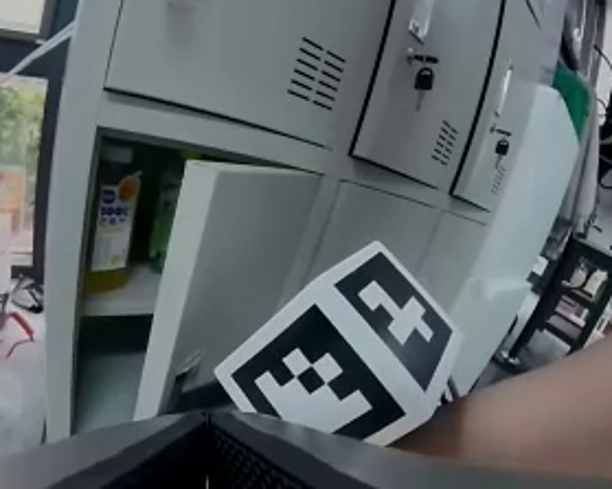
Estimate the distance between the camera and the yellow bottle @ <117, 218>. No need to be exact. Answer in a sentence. It's roughly 336 millimetres from the lens.
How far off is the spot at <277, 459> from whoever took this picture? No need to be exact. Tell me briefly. Estimated at 75 millimetres.
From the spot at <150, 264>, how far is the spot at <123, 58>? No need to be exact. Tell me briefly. Around 316 millimetres, point to point.
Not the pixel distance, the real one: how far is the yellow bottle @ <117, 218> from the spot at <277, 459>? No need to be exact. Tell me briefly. Approximately 346 millimetres.
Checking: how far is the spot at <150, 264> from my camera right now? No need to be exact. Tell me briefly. Close to 452 millimetres.
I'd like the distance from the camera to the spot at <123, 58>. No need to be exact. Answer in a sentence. It's roughly 210 millimetres from the lens.
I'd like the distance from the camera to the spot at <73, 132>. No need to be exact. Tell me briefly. Somewhere near 209 millimetres.
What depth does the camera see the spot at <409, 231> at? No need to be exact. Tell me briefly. About 574 millimetres from the camera.
